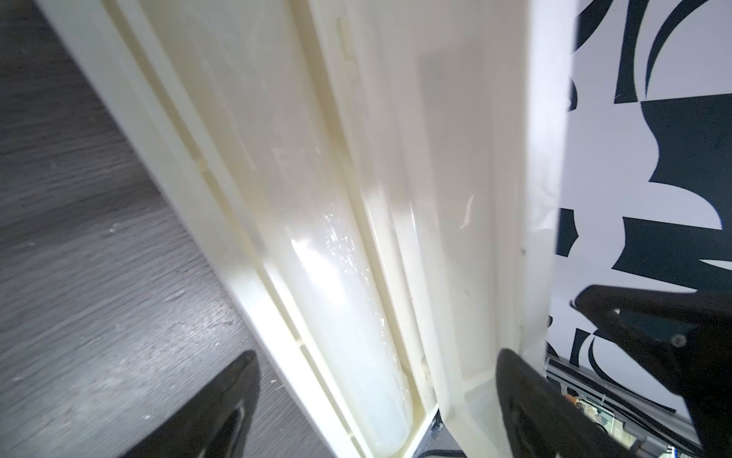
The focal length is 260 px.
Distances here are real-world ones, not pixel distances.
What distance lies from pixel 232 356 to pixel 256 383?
0.318 ft

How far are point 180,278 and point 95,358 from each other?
47 millimetres

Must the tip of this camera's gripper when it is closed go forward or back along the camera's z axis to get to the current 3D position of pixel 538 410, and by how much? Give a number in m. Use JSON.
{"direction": "back", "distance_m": 0.024}

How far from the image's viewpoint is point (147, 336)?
13.9 cm

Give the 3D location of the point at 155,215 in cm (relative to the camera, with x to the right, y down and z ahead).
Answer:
(-11.3, -0.3, 13.3)

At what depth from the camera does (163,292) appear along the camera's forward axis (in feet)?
0.461

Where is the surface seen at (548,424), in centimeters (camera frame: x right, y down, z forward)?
(4.7, 5.1, 6.8)

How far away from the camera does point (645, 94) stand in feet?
1.143

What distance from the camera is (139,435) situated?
14.4cm

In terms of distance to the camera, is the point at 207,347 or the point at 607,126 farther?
the point at 607,126

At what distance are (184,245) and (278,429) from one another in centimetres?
16.3

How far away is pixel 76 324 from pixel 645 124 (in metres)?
0.601

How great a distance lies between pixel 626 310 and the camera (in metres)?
0.110

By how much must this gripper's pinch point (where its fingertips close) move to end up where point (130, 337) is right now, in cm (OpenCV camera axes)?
(-12.7, 0.7, 3.9)

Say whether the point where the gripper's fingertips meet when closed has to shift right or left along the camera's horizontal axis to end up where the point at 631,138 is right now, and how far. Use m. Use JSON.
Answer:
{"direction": "right", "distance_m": 0.381}

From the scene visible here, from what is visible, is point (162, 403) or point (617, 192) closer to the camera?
point (162, 403)

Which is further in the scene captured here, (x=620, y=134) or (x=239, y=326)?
(x=620, y=134)

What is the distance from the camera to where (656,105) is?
0.345 m

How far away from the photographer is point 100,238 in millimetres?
120

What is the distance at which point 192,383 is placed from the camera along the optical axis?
158mm

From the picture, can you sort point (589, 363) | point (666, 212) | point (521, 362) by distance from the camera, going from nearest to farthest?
point (521, 362) → point (666, 212) → point (589, 363)

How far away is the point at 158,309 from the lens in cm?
14.0

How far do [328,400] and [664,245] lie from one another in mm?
543

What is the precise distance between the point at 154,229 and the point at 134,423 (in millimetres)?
102

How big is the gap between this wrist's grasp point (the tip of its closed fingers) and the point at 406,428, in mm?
158

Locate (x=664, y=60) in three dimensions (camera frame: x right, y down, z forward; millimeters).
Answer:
(376, -193, 326)

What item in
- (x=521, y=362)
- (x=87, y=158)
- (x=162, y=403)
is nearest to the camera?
(x=521, y=362)
